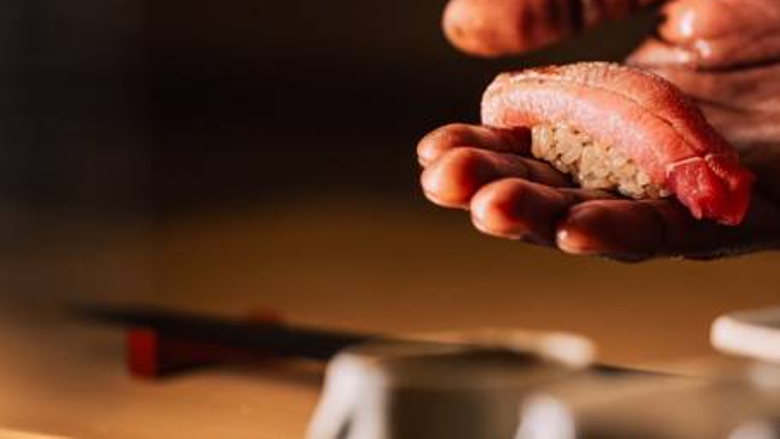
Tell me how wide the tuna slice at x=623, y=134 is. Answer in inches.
Around 1.2 in.

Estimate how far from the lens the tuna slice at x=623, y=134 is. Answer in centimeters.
Around 59.4 cm.

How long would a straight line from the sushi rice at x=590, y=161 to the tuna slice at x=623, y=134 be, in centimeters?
Around 1.0 cm.

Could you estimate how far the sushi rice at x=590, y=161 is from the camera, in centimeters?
Around 59.6 cm.

